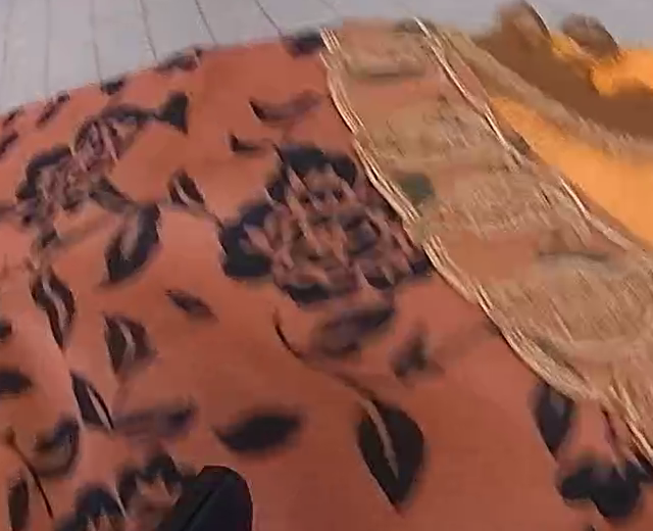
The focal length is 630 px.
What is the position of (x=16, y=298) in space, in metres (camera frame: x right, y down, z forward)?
(-0.116, 0.011, 0.211)

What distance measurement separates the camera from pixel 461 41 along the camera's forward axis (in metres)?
0.25

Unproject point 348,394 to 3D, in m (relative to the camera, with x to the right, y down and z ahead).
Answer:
(0.005, 0.035, 0.168)

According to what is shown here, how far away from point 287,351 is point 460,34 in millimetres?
162

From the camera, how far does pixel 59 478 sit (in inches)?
6.82

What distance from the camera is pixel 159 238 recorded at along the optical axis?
218 mm

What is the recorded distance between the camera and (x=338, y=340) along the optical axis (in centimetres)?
18.0

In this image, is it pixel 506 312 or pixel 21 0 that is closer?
pixel 506 312

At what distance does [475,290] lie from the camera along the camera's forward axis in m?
0.18

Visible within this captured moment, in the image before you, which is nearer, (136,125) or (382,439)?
(382,439)

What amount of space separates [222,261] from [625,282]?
0.423ft

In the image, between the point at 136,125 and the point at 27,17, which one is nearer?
the point at 136,125

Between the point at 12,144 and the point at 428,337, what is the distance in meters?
0.24

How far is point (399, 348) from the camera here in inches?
6.84

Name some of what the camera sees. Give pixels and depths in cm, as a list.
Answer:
- quilted pale bed (36,40): 37.8 cm

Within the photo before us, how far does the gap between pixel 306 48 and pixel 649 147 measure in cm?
15.4

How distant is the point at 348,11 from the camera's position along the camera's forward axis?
338 millimetres

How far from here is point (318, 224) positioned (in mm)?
210
